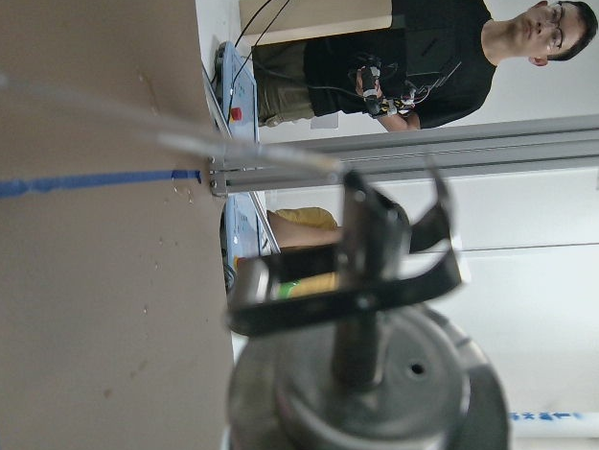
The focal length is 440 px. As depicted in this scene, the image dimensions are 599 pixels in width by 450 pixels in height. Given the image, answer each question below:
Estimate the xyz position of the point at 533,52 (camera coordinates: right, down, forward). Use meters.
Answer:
(0.783, -0.578, 1.473)

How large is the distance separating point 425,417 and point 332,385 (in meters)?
0.034

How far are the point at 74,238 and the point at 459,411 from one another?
0.291 meters

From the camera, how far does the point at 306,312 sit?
0.156m

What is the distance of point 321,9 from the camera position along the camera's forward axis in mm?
1192

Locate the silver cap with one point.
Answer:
(358, 379)

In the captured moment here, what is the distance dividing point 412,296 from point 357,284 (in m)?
0.019

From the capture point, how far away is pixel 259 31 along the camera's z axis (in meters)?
1.200

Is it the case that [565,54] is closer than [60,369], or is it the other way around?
[60,369]

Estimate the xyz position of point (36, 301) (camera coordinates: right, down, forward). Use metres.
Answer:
(-0.173, 0.050, 0.292)

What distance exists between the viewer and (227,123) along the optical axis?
91.9 centimetres

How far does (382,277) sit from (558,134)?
465mm

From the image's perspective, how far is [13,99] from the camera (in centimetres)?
28.3

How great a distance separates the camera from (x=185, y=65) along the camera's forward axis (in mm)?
555

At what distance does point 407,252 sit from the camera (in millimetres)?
180

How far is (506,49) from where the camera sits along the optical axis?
149.4 cm

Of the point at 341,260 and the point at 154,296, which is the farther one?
the point at 154,296

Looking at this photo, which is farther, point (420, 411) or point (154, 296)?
point (154, 296)
